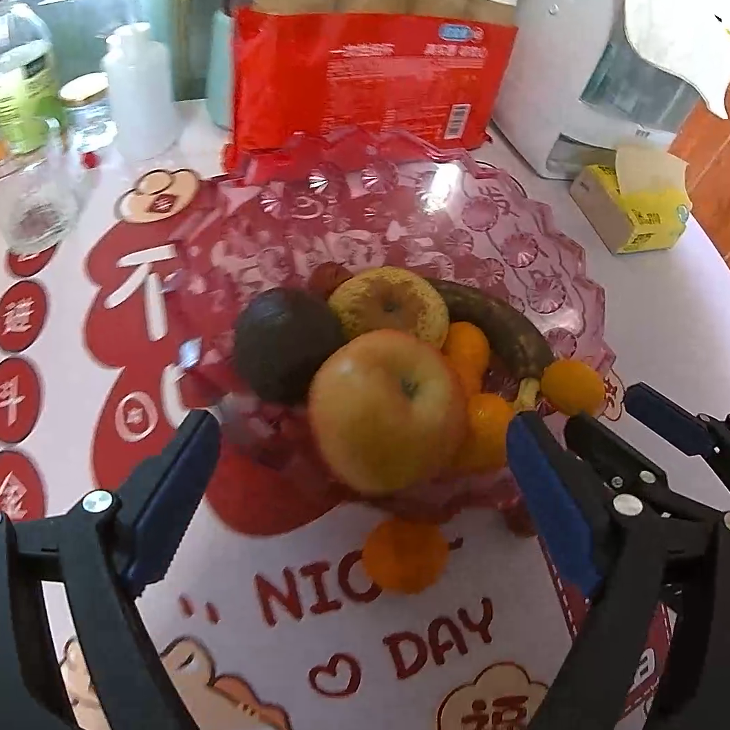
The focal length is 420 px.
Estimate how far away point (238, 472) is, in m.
0.22
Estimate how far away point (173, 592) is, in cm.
17.6
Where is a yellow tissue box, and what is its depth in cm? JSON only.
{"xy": [649, 218], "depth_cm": 36.9}
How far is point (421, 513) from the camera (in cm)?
16.4
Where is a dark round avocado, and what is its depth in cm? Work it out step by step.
Location: (285, 333)
Edge pixels: (250, 387), (314, 297)
Size in the image = sqrt((314 - 250)^2 + (387 - 297)^2) = 110 px
Real size ≈ 5.0 cm
Distance from the camera = focal length * real size / size in the image = 420 * 5.0 / 110 = 19.1 cm
